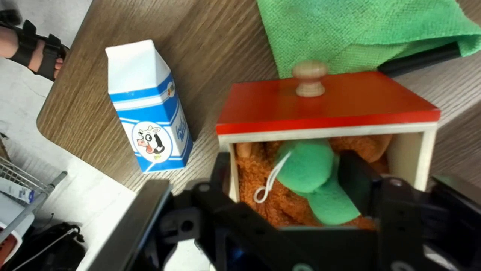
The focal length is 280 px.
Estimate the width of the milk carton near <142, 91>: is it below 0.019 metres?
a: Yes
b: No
b
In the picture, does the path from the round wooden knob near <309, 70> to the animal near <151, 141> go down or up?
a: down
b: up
a
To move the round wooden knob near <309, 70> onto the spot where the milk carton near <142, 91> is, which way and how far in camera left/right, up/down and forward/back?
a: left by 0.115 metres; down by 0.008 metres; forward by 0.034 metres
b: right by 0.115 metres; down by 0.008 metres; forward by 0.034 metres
a
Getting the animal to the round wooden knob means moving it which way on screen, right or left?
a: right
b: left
a
